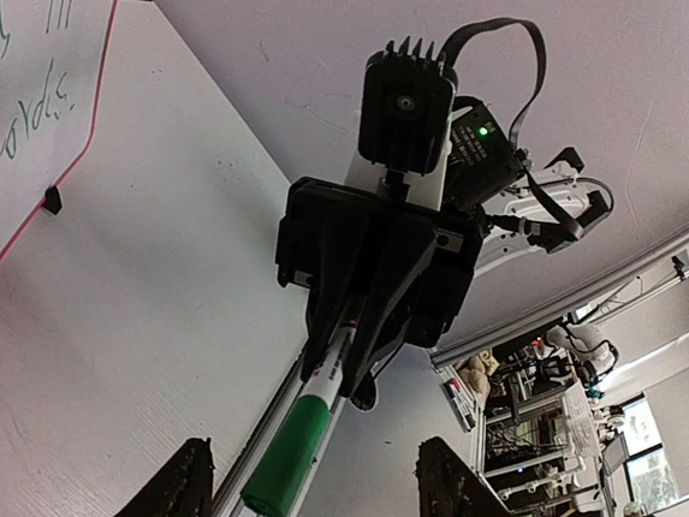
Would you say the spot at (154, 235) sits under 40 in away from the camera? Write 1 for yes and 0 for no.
1
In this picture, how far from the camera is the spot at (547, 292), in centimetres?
76.8
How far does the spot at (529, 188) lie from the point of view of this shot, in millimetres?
375
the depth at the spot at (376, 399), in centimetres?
66.6
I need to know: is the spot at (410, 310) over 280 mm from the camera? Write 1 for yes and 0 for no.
0
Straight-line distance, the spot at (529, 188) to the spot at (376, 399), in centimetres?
44.2
